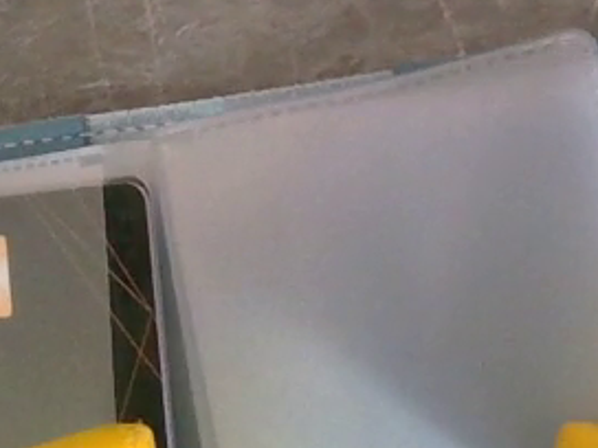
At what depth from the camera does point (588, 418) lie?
0.303 ft

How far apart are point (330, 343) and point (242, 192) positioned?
0.82 inches

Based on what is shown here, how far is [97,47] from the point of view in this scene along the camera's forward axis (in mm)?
127

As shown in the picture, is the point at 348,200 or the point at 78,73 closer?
the point at 348,200

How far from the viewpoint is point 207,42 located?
11.9cm

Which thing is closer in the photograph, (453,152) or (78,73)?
(453,152)

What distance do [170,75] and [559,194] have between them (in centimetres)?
5.8

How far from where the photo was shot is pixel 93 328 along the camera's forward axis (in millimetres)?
113

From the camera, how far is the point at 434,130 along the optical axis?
0.315 ft

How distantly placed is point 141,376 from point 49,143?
0.114ft

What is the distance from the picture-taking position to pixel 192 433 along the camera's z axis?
0.354ft

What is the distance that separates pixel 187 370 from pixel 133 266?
0.048ft

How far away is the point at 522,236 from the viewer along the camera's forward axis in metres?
0.09

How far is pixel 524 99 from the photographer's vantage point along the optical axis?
0.09 m

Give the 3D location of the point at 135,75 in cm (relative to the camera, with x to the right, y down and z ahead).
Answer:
(-2.3, -2.1, 12.4)

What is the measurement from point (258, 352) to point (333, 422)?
0.01 metres

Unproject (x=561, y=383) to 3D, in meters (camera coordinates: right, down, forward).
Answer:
(0.028, 0.017, 0.093)

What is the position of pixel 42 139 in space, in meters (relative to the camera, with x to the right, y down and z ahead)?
(-0.036, -0.012, 0.122)

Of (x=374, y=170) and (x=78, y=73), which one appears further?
(x=78, y=73)

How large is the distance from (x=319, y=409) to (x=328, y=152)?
3.0cm

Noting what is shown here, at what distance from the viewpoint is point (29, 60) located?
13.2 cm
